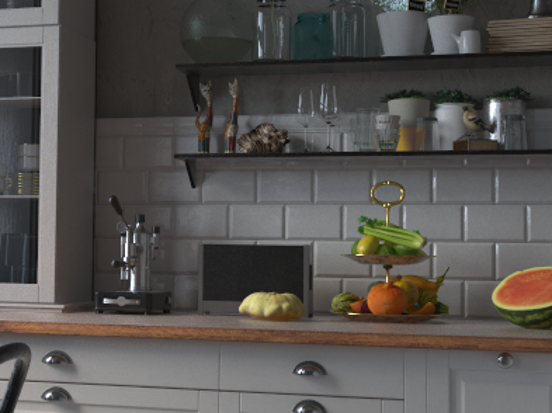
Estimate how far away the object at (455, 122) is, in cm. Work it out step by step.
Endpoints: (452, 88), (452, 148)
True size: about 19.0 cm
Size in the image = 148 - 88 = 60 px
Focal length: about 1240 px
Depth = focal length * true size / size in the image = 1240 * 19.0 / 60 = 392.7 cm
